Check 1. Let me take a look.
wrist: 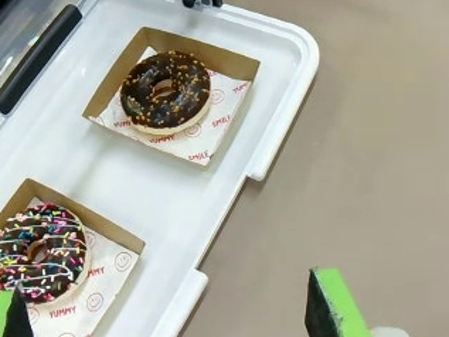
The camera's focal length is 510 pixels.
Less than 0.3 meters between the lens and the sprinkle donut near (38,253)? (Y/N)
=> N
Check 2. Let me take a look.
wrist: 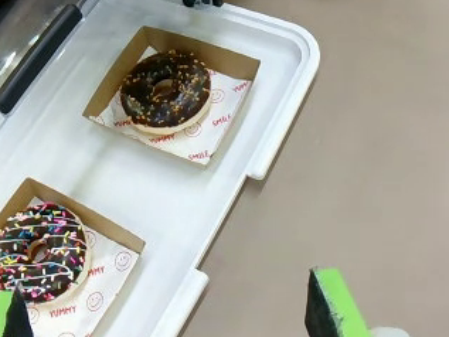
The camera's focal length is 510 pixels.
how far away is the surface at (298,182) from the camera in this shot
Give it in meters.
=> 0.486 meters.
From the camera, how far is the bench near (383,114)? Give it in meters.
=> Estimated at 0.512 meters.
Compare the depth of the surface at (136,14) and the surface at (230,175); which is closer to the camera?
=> The surface at (230,175) sits closer.
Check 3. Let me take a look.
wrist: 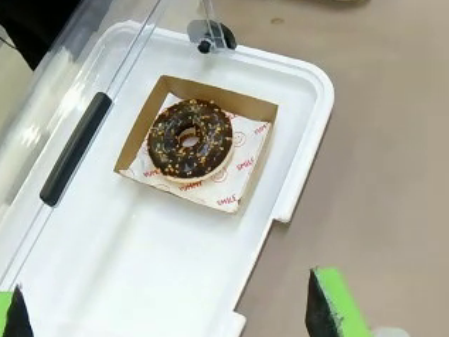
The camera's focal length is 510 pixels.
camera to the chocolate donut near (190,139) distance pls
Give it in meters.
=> The depth is 0.539 meters.
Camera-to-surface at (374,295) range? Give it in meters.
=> 0.482 meters.
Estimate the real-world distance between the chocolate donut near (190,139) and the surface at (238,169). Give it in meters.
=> It comes to 0.060 meters.
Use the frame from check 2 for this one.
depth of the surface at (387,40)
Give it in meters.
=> It's 0.550 meters away.
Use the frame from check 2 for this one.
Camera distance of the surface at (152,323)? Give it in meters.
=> About 0.428 meters.
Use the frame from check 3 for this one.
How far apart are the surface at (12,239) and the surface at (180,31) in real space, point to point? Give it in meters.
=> About 0.332 meters, straight-line.
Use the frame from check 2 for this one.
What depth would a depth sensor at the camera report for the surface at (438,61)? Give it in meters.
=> It's 0.534 meters away.
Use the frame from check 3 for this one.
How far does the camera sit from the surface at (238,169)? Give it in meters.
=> The depth is 0.528 meters.
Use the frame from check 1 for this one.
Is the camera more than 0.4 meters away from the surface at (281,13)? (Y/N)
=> Y
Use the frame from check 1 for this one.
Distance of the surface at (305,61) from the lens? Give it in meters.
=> The camera is 0.515 meters from the surface at (305,61).
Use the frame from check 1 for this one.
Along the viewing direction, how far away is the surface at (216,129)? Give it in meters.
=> It's 0.493 meters away.
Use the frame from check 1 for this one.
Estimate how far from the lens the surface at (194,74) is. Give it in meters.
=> Estimated at 0.507 meters.
